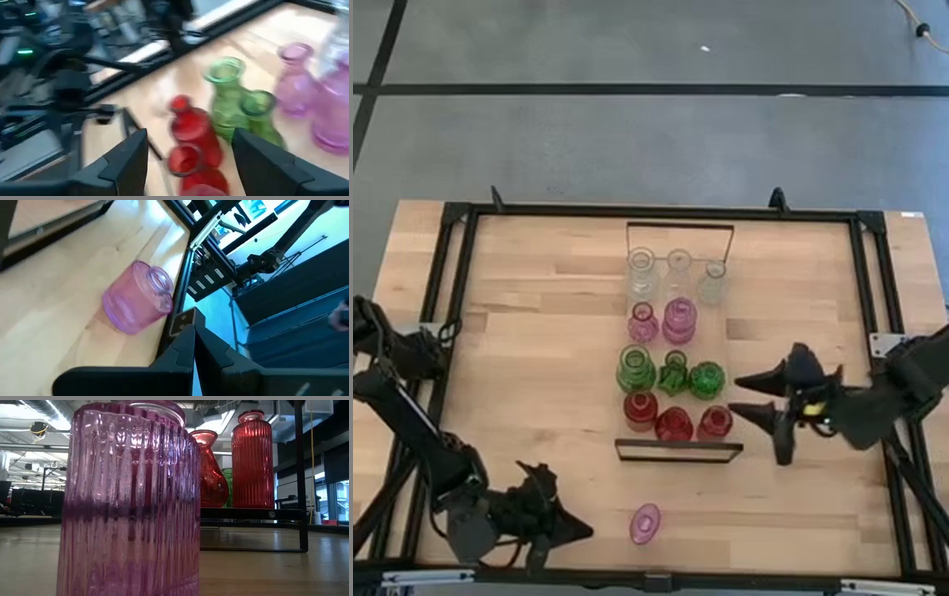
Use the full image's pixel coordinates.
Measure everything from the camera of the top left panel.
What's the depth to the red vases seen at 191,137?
Relative to the camera, the red vases seen at 191,137 sit at a depth of 28.6 cm.

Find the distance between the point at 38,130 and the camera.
Judging by eye, the point at 38,130 is 66.9 cm from the camera.

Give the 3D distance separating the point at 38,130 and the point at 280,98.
The direct distance between the point at 38,130 and the point at 280,98 works out to 67.8 cm.

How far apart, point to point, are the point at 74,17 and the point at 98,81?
A straight line from the point at 74,17 to the point at 98,81 would be 33.5 cm long.

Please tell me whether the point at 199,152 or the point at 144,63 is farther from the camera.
Comparing the point at 199,152 with the point at 144,63, the object at greater depth is the point at 144,63.

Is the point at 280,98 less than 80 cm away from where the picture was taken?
yes

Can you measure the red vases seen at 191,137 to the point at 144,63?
The distance separating the red vases seen at 191,137 and the point at 144,63 is roughly 44.6 cm.

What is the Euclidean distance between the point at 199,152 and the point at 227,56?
The estimated distance from the point at 227,56 to the point at 199,152 is 40.5 cm.

